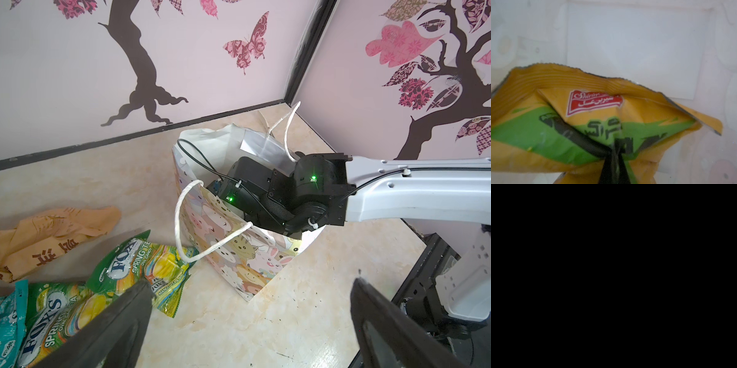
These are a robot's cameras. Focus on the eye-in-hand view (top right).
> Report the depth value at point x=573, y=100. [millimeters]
Approximately 81 mm
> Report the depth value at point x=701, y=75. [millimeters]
Approximately 99 mm
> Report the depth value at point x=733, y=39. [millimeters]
Approximately 91 mm
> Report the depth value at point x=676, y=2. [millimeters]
Approximately 92 mm
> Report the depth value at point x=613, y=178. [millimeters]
Approximately 72 mm
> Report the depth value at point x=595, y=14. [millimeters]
Approximately 101 mm
